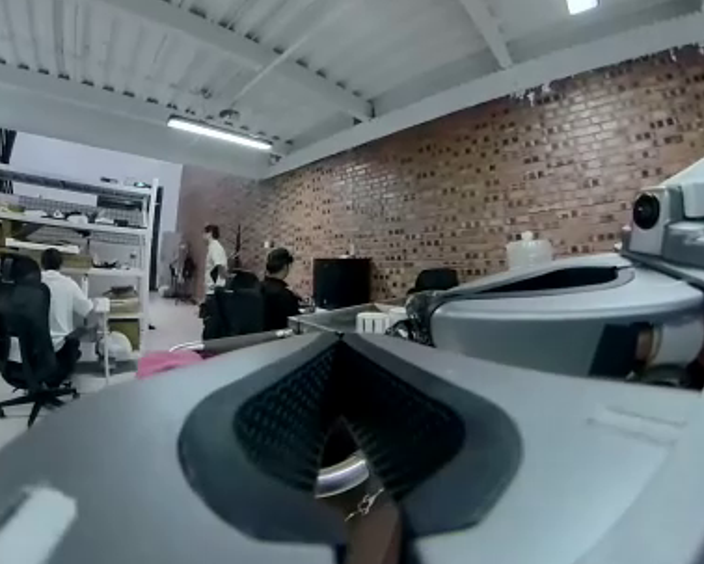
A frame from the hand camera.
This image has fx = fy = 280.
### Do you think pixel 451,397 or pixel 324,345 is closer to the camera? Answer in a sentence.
The closer one is pixel 451,397.

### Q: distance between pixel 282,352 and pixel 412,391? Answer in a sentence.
I'd say 4.3 cm.

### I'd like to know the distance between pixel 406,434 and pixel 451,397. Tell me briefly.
roughly 2.3 cm

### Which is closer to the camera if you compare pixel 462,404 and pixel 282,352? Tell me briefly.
Pixel 462,404, it seems.

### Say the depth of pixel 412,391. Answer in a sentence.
I'd estimate 8.3 cm.

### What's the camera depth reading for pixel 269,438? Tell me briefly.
Approximately 8.2 cm.

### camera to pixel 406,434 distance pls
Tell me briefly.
About 8.8 cm.

